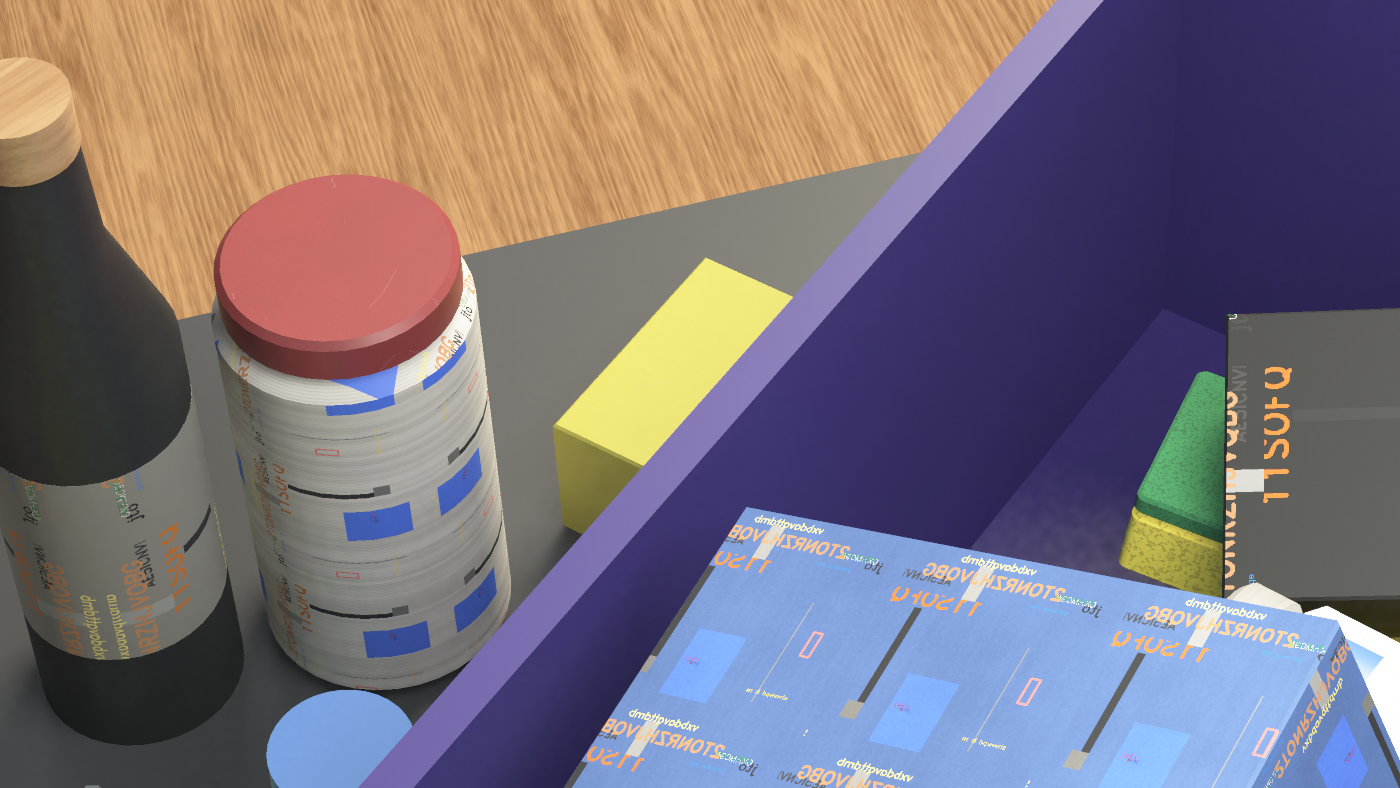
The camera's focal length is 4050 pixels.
Does pixel x=1156, y=159 fall at a range of less than 200cm from the camera? Return a boolean. Answer: True
How far away does the jar at x=362, y=430 sit from the point where this was shot? Report lengths in cm. Round it. Answer: 110cm
Can you measure the bottle at x=100, y=451 to pixel x=1270, y=413? Report lengths in cm. Round it. Answer: 31cm
how much deeper in the frame is pixel x=605, y=212 than the bottle at x=100, y=451
Report lengths in cm. Round it. Answer: 108cm
Camera distance of pixel x=1270, y=413? Report lengths in cm. Round it. Answer: 106cm
What's the depth of pixel x=339, y=635 in this frame? Report lengths in cm. Round it. Answer: 117cm
